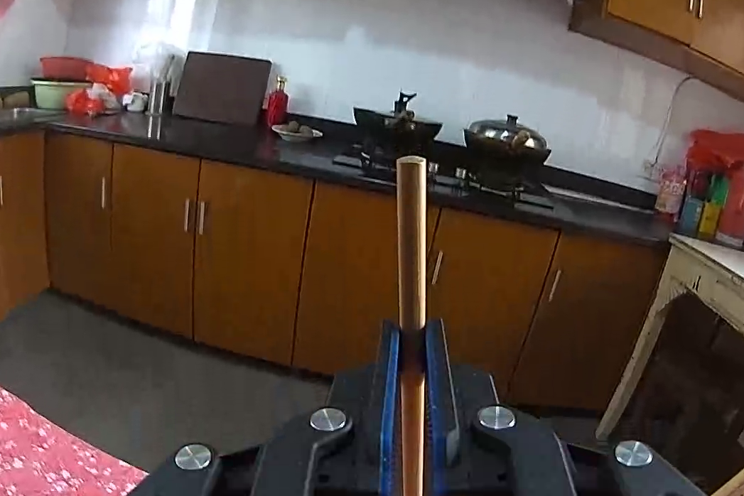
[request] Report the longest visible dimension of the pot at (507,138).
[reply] Roughly 0.28 m
